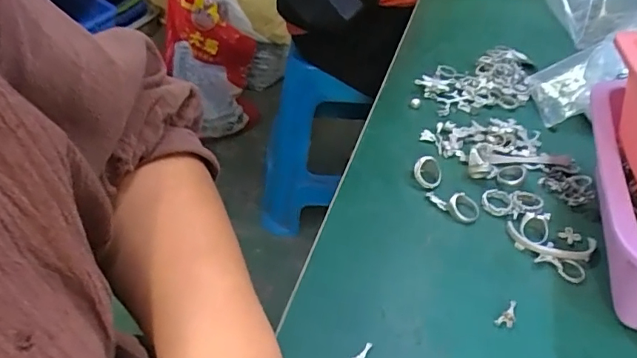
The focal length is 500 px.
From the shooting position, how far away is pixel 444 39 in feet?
2.079

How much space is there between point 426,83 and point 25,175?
405 mm

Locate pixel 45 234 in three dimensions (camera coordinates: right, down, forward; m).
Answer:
(-0.096, 0.020, 0.183)

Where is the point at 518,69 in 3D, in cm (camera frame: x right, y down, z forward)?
(22.8, -12.5, 54.6)

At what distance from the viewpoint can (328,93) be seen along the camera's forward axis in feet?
3.672

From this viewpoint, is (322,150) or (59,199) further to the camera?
(322,150)

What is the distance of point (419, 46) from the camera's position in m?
0.623

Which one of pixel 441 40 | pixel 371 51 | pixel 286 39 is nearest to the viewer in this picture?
pixel 441 40

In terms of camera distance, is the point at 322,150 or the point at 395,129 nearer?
the point at 395,129

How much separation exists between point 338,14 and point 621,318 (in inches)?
28.55

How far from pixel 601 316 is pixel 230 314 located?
0.243 meters

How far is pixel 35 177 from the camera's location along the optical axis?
0.581 ft

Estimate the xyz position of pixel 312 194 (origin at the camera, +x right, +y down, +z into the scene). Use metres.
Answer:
(-0.014, 0.038, 1.242)

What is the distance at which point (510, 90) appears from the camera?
516 mm

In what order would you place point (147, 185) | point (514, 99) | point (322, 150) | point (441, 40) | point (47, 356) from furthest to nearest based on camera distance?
point (322, 150), point (441, 40), point (514, 99), point (147, 185), point (47, 356)

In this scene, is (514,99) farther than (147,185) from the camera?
Yes

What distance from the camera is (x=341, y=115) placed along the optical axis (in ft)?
4.651

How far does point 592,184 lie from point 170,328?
0.330m

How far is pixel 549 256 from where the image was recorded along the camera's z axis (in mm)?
344

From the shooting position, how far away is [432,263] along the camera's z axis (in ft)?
1.112

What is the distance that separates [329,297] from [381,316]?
0.116 feet

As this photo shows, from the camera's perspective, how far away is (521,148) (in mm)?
440

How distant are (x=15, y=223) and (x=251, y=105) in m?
1.592
